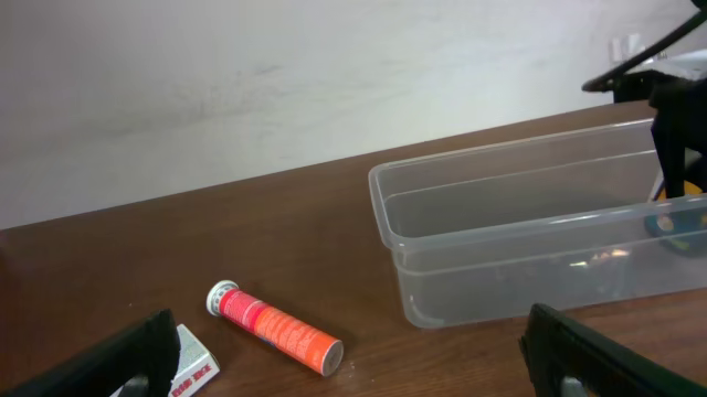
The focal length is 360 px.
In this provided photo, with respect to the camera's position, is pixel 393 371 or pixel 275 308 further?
pixel 275 308

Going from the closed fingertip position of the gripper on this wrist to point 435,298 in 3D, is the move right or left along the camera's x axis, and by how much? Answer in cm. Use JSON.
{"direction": "right", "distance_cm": 6.1}

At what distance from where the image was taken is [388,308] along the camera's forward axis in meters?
0.318

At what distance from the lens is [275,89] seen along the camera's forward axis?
1.854 feet

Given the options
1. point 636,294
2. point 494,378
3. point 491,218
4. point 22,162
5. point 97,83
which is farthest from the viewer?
point 22,162

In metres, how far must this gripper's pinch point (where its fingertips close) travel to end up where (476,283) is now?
0.191

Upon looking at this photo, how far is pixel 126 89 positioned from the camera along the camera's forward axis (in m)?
0.535

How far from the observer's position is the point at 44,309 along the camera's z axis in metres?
0.394

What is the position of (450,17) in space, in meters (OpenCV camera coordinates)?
(0.146, -0.282, 0.550)

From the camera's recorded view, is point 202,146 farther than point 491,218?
Yes

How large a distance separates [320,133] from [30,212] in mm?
509

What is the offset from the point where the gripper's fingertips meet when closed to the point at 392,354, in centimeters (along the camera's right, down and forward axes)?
(3.0, 8.7, 18.2)

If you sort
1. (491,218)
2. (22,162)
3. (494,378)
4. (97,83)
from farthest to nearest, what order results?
1. (22,162)
2. (97,83)
3. (491,218)
4. (494,378)

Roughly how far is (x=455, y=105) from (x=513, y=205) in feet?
0.986

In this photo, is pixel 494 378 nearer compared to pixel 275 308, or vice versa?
pixel 494 378

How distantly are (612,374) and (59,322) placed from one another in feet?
1.579

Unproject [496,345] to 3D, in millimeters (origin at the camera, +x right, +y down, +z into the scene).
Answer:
(106, 111, 269)

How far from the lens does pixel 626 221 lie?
0.785 ft

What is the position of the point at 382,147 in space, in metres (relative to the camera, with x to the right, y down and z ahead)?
(0.048, -0.092, 0.634)

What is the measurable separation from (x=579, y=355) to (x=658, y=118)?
26.6 cm

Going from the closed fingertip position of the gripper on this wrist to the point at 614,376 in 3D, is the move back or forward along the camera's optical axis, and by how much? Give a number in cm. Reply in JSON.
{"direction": "back", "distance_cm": 3.2}

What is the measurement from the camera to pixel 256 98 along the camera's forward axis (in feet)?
1.862

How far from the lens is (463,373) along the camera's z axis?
0.254 meters

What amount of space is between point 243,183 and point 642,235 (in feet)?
1.745

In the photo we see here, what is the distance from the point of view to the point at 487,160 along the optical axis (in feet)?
1.118

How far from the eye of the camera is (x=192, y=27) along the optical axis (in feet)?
1.674

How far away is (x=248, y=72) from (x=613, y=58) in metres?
0.620
